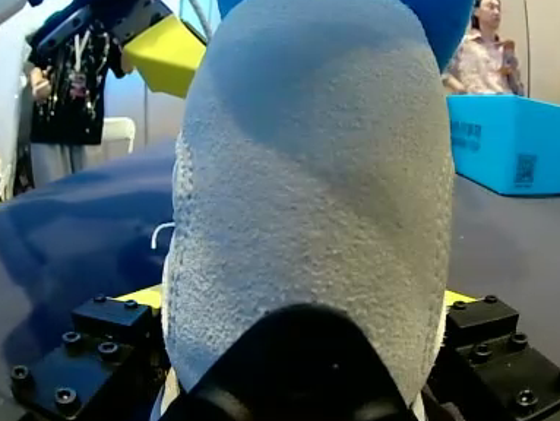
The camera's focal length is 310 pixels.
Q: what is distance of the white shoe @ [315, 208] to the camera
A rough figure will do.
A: approximately 5 centimetres
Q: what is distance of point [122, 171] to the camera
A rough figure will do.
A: approximately 43 centimetres
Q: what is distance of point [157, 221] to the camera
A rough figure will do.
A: approximately 26 centimetres
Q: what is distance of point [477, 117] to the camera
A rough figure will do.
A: approximately 40 centimetres
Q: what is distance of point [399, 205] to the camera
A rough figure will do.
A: approximately 5 centimetres
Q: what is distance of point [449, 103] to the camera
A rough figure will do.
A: approximately 49 centimetres
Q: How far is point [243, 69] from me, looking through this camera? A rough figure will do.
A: approximately 6 centimetres
